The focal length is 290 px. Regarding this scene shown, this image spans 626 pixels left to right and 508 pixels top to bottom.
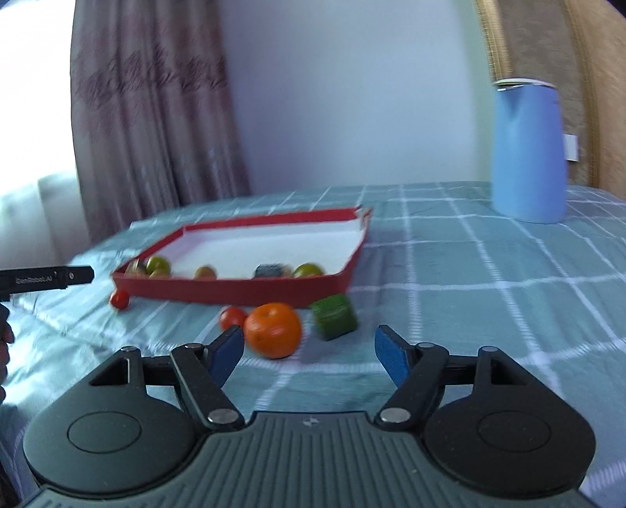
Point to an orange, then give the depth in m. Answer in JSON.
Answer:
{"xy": [274, 330], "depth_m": 0.198}

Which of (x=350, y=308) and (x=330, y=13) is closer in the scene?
(x=350, y=308)

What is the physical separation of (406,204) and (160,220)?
629 mm

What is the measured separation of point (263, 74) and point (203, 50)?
0.359 metres

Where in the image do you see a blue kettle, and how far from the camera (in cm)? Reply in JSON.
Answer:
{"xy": [528, 152], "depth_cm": 33.2}

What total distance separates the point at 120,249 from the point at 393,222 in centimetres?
56.1

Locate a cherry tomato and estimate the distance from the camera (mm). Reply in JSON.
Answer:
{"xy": [231, 317], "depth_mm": 233}

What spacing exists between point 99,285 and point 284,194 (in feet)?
1.631

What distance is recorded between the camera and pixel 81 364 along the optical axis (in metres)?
0.207

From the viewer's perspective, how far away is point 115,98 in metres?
0.825

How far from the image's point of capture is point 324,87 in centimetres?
109.6

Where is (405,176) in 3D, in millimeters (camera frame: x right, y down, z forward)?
(387, -338, 1099)

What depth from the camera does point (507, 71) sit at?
2.075 feet

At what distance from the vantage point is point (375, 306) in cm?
24.7

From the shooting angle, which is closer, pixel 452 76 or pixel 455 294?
pixel 455 294

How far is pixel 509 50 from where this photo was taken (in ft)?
1.962

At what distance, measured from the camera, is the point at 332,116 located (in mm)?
1139

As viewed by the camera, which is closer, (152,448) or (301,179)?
(152,448)

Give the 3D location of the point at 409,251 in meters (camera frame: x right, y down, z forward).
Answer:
(0.119, -0.010, 0.335)

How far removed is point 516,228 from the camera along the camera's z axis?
0.345m
